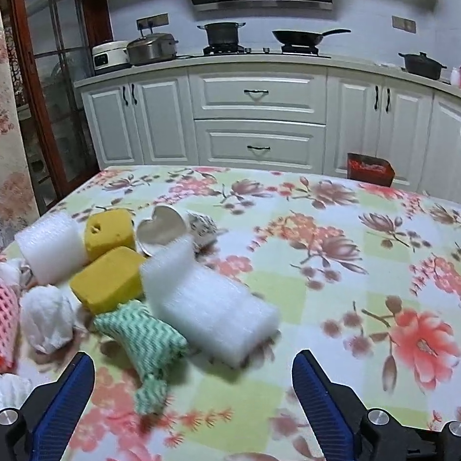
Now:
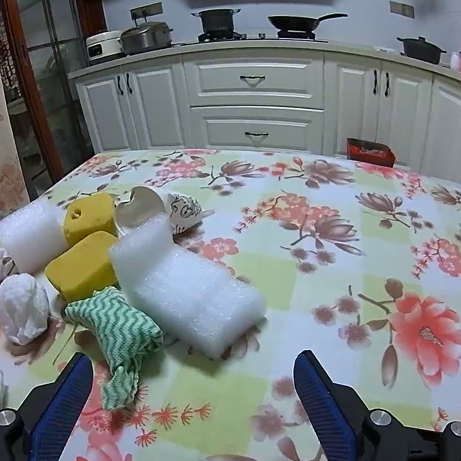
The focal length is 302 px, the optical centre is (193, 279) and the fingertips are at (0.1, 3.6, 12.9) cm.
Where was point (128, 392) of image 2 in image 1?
[158, 398]
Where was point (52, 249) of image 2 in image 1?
[73, 262]
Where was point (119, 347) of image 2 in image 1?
[150, 357]
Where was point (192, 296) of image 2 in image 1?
[216, 311]
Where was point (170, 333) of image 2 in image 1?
[193, 344]
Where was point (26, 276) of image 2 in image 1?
[52, 288]
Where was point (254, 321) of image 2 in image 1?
[270, 334]
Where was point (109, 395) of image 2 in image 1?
[141, 401]
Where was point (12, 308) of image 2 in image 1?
[40, 319]
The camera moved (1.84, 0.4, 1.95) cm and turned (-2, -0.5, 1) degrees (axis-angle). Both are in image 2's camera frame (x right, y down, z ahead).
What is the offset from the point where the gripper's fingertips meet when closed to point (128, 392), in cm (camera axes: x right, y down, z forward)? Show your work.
Same point in image 1: (158, 398)
Lens distortion: small
Without the rotation = (158, 398) rotated by (2, 0.5, -1) degrees = (163, 386)
Shift in x = 163 - 128 = 35 px
Pixels from centre = 163 - 193 = -30 px
Depth = (focal length * move right - pixels from centre * move ahead) / shift = (302 * 1.84 - (-30) * 1.95) / 35 = (555.68 - (-58.5)) / 35 = 614.18 / 35 = 17.5 cm
Right of the camera ~ -4.1 cm
Down from the camera ~ 7.0 cm
From the fingertips = (right, down, depth) - fingertips = (-4.1, 7.0, 17.5) - (0.1, 3.6, 12.9) = (-4.2, 3.4, 4.6) cm
Between the fingers? no
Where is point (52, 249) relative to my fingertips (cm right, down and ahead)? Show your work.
Same point in image 1: (73, 262)
Lens distortion: too large to triangulate
Depth by eye ~ 28.6 cm
Right of the camera ~ -14.7 cm
Down from the camera ~ -3.0 cm
From the fingertips = (right, down, depth) - fingertips = (-14.7, -3.0, 28.6) - (0.1, 3.6, 12.9) = (-14.8, -6.6, 15.7) cm
Between the fingers? no
